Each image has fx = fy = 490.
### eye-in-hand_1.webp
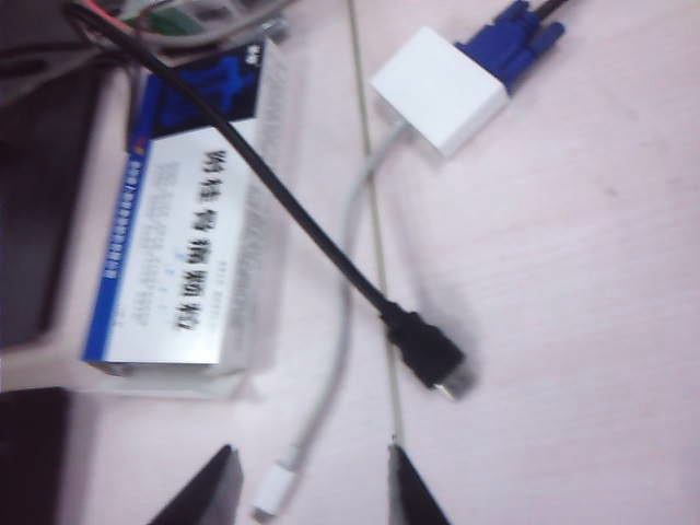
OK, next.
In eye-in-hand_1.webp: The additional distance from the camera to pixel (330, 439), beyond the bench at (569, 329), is 30 millimetres.
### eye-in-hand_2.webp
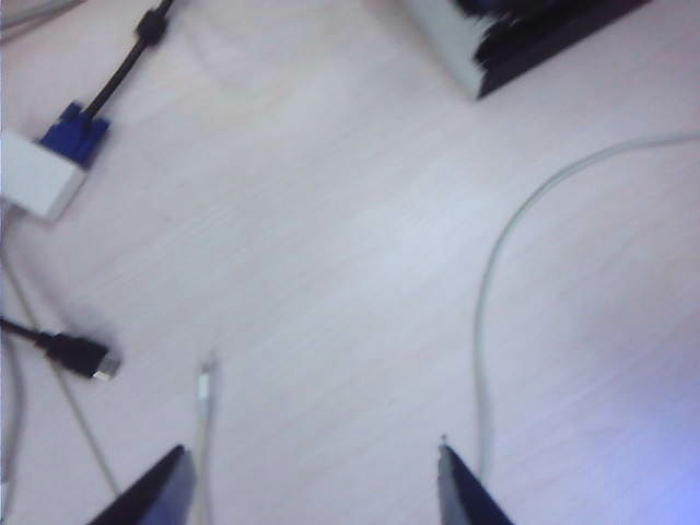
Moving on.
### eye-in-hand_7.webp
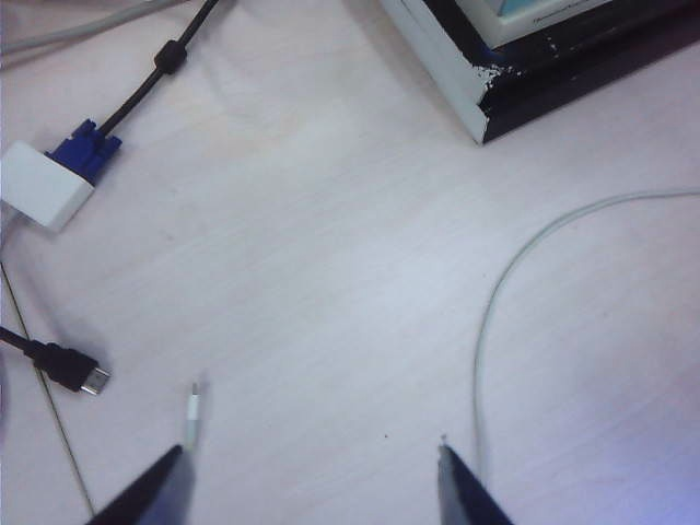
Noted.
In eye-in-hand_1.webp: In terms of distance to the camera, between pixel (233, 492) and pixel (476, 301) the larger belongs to pixel (476, 301).
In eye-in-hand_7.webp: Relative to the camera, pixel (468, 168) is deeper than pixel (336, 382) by 50 millimetres.
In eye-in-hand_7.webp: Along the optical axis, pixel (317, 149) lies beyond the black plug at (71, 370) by 66 millimetres.
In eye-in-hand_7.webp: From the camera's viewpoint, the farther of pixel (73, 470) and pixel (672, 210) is pixel (672, 210).
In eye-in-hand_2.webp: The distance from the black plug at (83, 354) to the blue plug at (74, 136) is 143 millimetres.
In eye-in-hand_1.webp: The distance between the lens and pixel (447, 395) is 199 millimetres.
